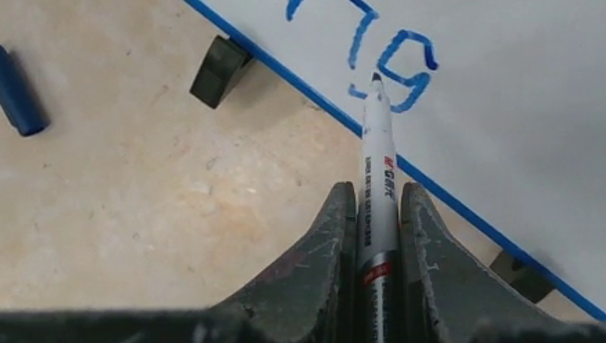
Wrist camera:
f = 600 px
### does the camera sit more than 3 inches from the marker at (377, 136)
yes

### From this vantage point, how far off is the spot at (579, 199)?
roughly 7.5 inches

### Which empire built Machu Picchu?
The Inca Empire

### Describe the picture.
A gripper holds a white marker with its tip at blue handwriting on a white board with a blue edge, above a beige surface.

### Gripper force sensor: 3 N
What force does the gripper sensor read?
The gripper force sensor reads 3 N.

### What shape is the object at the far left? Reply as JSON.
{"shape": "cylinder"}

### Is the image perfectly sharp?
No, it looks somewhat soft and low in resolution.

